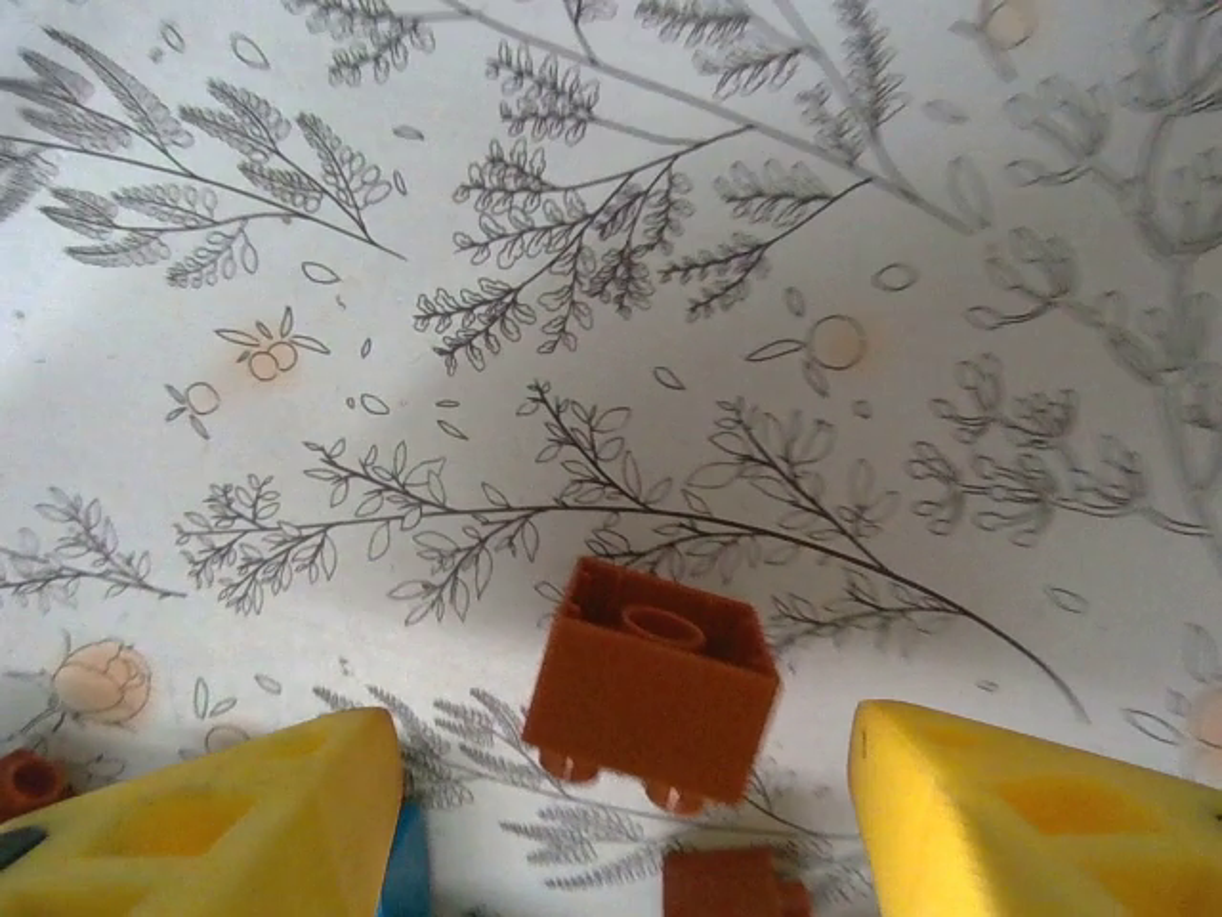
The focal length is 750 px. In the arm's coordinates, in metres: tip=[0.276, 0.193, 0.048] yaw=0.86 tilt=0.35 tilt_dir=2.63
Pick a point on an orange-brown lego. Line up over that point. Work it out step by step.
Orange-brown lego: pixel (659, 682)
Going straight down, the gripper lands at: (628, 720)
Gap right in the image ≈ 0.005 m
Gap up in the image ≈ 0.005 m
Image right, in the arm's axes = (cos(yaw), sin(yaw)) = (cos(0.86), sin(0.86)) = (0.652, 0.758)
Image up, in the arm's axes = (-sin(yaw), cos(yaw)) = (-0.758, 0.652)
Move = gap right × image right + gap up × image up = 0.005 × (0.652, 0.758) + 0.005 × (-0.758, 0.652) = (-0.001, 0.007) m
Goal = tip + move = (0.276, 0.193) + (-0.001, 0.007) = (0.275, 0.200) m
Length of the move = √((-0.001)² + 0.007²) = 0.007 m
Already lined up (within 0.02 m)? 0.007 < 0.02, so yes
